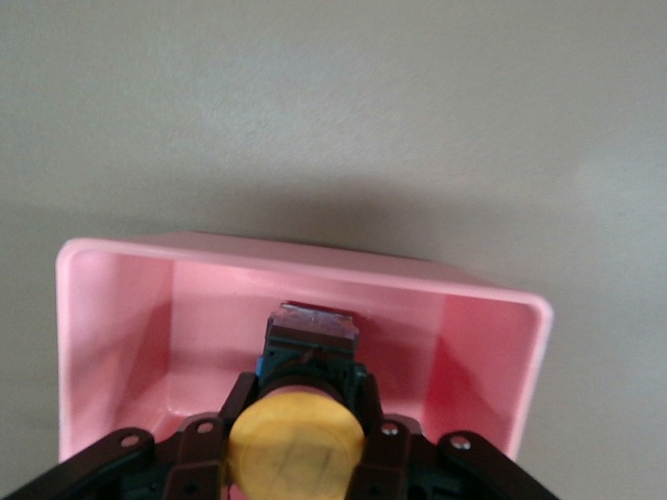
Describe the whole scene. A pink, open container with rounded corners sits on a plain grey surface. A black gripper with a round yellow part reaches over it from the bottom of the picture. The light is dim, and a soft shadow falls on the surface behind the container.
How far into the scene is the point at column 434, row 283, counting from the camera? 12.1 centimeters
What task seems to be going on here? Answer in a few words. Reaching into a pink container
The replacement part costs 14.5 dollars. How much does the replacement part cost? The replacement part costs 14.5 dollars.
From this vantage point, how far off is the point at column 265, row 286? 18.6 centimeters
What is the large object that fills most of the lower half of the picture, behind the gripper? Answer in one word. Bin
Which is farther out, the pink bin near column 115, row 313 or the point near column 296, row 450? The pink bin
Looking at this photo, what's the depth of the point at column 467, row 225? 18.5 centimeters
